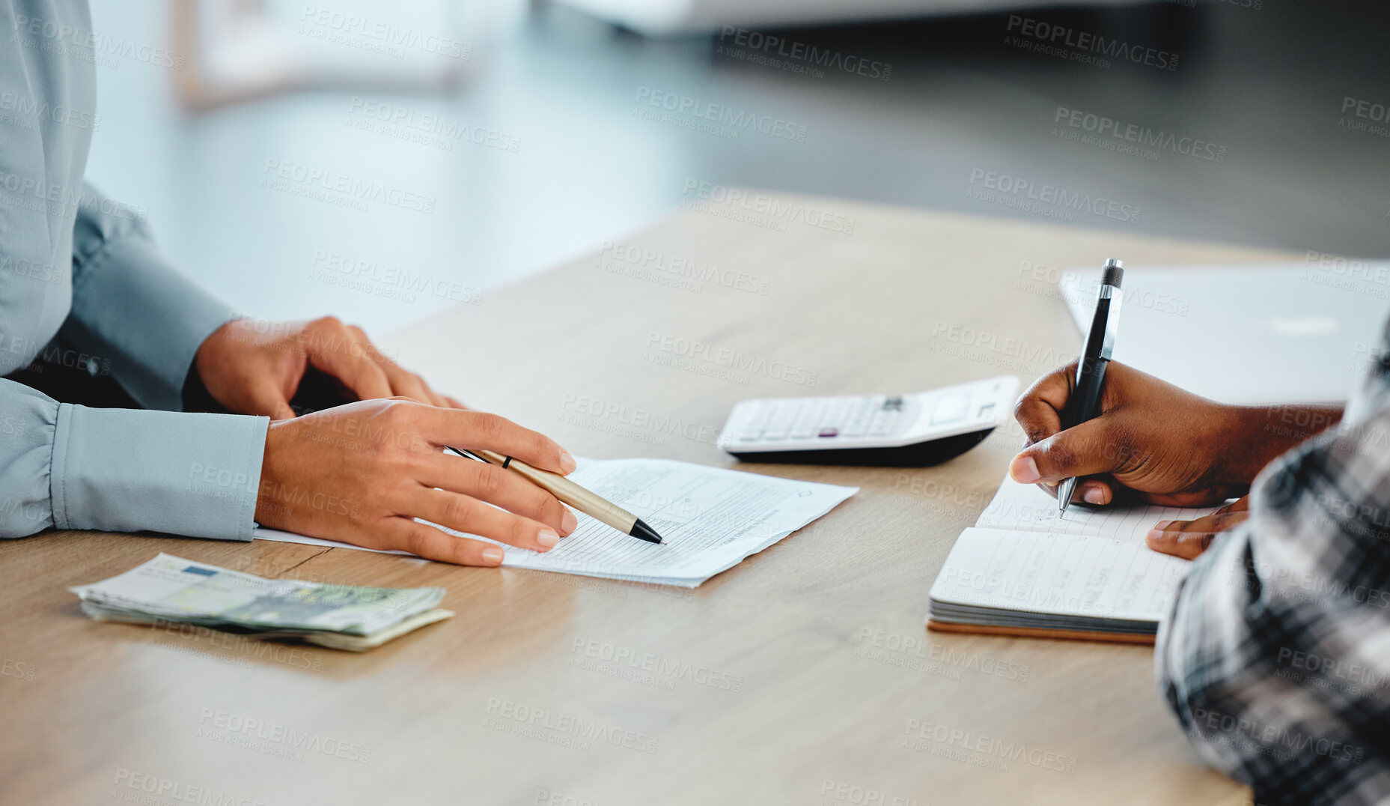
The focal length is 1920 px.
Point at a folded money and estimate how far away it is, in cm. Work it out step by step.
Location: (260, 604)
Edge pixels: (71, 588), (449, 616)
Apparent span = √((449 − 71)² + (616 − 588)²) = 379 px
Actual span ≈ 16.7 cm
Distance = focal length × actual span ÷ apparent span = 1920 × 16.7 ÷ 379 = 84.6 cm
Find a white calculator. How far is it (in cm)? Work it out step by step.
Location: (869, 425)
Edge pixels: (718, 439), (1010, 413)
Apparent span = √((1010 − 718)² + (439 − 413)²) = 293 px
Actual span ≈ 16.1 cm
Distance = focal length × actual span ÷ apparent span = 1920 × 16.1 ÷ 293 = 105.5 cm
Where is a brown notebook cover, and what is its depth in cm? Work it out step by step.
Location: (1041, 632)
Edge pixels: (927, 624), (1153, 638)
Apparent span = √((1153 − 927)² + (638 − 624)²) = 226 px
Actual span ≈ 9.9 cm
Distance = focal length × actual span ÷ apparent span = 1920 × 9.9 ÷ 226 = 84.1 cm
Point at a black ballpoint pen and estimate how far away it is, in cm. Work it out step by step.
Location: (1093, 363)
Edge pixels: (1059, 511), (1117, 261)
Apparent span = √((1117 − 1059)² + (511 − 261)²) = 257 px
Actual span ≈ 12.9 cm
Distance = focal length × actual span ÷ apparent span = 1920 × 12.9 ÷ 257 = 96.4 cm
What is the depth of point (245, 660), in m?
0.823
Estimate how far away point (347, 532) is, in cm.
92.6
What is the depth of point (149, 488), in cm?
92.0
